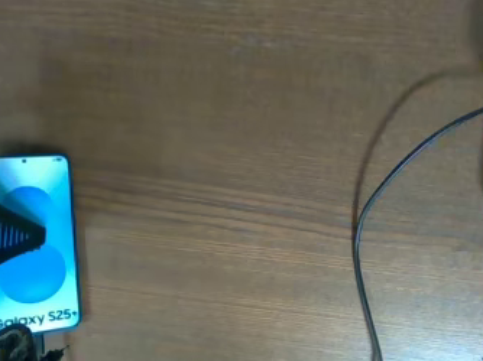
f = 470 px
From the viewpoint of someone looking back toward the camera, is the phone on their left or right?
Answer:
Right.
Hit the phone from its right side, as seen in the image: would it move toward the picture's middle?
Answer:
No.
